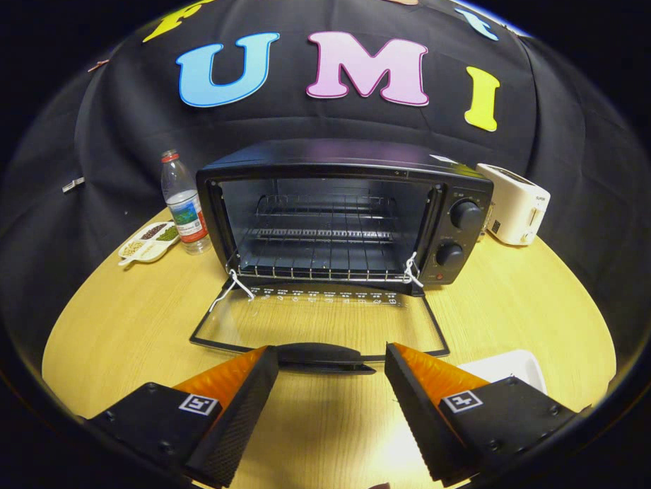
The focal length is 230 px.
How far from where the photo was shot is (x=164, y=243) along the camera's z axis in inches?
15.95

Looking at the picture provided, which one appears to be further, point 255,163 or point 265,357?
point 255,163

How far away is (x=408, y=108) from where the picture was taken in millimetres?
542

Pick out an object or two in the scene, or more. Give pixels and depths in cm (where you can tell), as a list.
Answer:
- clear water bottle (184, 202)
- wire rack (324, 248)
- white pop-up toaster (517, 202): 36.0 cm
- white plate (511, 365): 18.1 cm
- dark handle (327, 357): 19.0 cm
- black toaster oven (345, 213)

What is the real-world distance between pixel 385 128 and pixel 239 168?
0.54 meters

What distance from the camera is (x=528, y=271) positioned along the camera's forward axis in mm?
336

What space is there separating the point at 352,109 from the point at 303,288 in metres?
0.56

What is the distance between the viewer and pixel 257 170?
209 millimetres

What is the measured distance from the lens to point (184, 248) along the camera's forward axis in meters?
0.40

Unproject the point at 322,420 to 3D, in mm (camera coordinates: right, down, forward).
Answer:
(-5, 193, 160)

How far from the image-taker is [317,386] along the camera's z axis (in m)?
0.20

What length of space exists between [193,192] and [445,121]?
72.5 cm

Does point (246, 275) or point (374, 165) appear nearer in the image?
point (374, 165)

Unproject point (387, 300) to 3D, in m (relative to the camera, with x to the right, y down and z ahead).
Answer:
(0.084, 0.087, 0.298)

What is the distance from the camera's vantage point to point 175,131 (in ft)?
1.71

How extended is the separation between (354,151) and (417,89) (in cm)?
51.3

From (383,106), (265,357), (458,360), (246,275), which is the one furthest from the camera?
(383,106)

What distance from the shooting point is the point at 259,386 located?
98 millimetres
